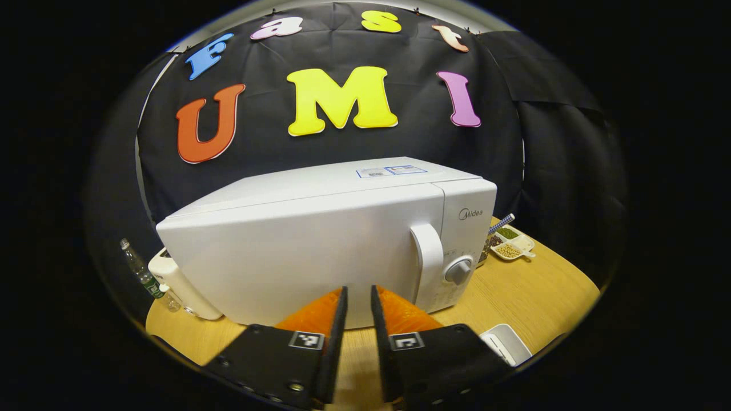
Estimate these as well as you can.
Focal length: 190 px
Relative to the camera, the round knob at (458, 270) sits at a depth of 181 millimeters.
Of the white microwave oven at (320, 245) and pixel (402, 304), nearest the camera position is pixel (402, 304).
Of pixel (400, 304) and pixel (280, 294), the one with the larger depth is pixel (280, 294).
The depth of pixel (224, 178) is 448 millimeters.
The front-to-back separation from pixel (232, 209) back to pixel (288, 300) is 34 millimeters.
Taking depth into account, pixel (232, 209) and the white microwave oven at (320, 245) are 89 millimeters apart.
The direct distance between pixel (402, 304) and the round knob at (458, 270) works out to 110 millimeters.
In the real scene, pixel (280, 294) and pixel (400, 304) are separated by 129 millimeters, point to point.
